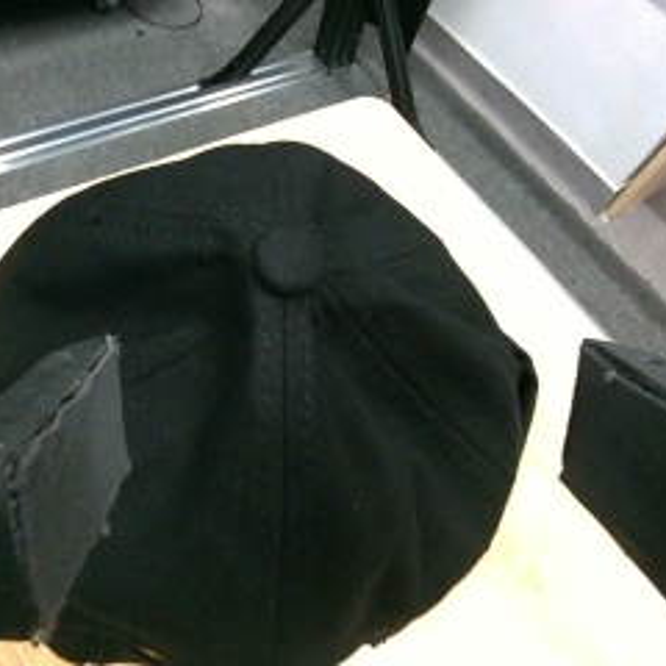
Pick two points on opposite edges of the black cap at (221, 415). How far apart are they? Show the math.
True span ≈ 15.4 cm
Endpoints: (48, 211), (401, 628)
Span in the image = sqrt((401 - 48)^2 + (628 - 211)^2) = 546 px
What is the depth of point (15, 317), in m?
0.17
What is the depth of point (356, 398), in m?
0.15
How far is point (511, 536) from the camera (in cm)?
38.5
